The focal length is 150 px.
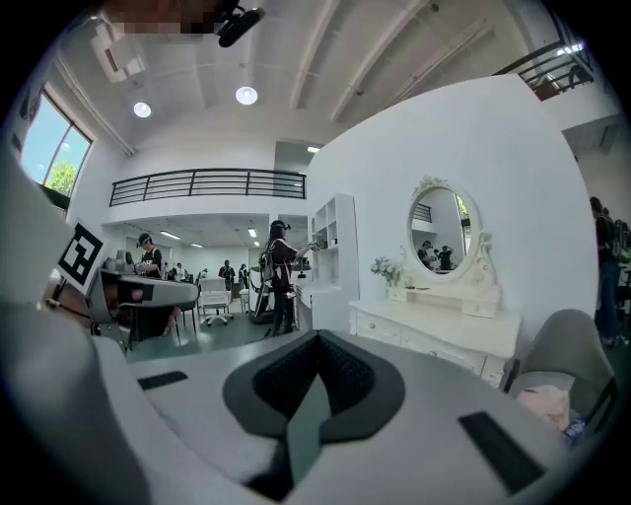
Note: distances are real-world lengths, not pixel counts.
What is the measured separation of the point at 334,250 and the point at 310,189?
2061mm

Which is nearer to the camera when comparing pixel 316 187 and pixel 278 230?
pixel 278 230

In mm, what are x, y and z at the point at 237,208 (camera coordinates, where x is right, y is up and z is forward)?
(-1890, 1110, 3145)

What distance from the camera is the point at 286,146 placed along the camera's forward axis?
3987 mm

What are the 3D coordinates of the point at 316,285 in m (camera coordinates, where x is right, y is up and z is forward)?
(-0.017, -0.423, 2.115)

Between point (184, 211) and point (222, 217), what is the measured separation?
94.4cm

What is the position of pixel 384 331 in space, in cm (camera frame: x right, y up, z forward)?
(37.5, -43.2, 75.8)

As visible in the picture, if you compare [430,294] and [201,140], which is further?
[201,140]

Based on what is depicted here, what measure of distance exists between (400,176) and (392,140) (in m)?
0.386

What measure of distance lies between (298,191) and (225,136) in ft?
9.592

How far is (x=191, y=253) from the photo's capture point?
4.309 m

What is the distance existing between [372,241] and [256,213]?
9.244 ft

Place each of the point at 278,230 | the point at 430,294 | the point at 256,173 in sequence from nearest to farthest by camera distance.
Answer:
the point at 430,294 → the point at 278,230 → the point at 256,173

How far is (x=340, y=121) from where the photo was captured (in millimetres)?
4088

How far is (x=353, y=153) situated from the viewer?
5.453 feet

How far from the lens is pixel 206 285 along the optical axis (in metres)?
2.647

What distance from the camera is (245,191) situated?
326.4cm

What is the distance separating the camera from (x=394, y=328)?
27.18 inches

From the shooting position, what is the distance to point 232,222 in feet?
11.579

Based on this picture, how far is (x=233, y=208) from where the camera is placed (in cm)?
312.0

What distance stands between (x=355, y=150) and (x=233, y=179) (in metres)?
3.094

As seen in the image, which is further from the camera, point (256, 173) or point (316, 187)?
point (256, 173)

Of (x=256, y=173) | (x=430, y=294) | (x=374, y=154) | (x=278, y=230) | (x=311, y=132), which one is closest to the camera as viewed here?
(x=430, y=294)
